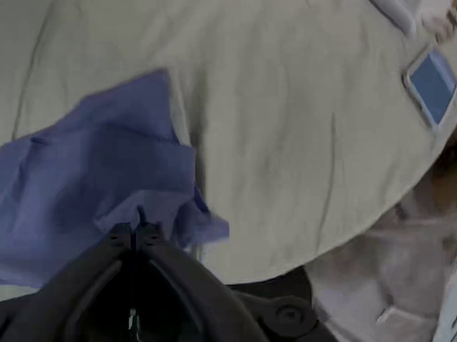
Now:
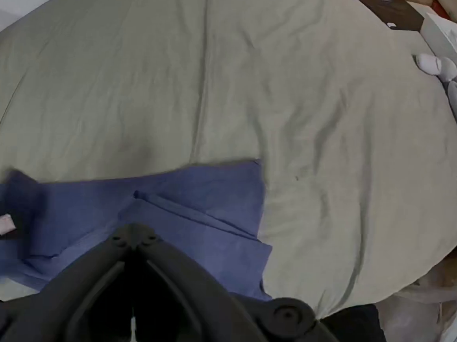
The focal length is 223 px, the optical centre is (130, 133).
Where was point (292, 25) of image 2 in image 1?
out of view
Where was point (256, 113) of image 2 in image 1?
[74, 67]
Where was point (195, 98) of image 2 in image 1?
[30, 73]
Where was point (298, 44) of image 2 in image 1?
out of view
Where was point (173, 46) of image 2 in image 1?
[25, 34]
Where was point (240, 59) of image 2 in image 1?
[72, 24]
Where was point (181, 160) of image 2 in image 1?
[14, 132]
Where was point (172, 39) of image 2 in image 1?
[26, 28]
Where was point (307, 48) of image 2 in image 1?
out of view
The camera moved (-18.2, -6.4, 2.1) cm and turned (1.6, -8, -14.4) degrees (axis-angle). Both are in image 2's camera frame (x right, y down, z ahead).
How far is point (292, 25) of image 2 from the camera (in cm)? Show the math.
Match in image 1: out of view, so can't triangulate
Estimated depth ≈ 32.1 cm
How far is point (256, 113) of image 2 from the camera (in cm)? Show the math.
Match in image 1: (74, 67)
Lens distortion: too large to triangulate
Estimated depth ≈ 27.3 cm
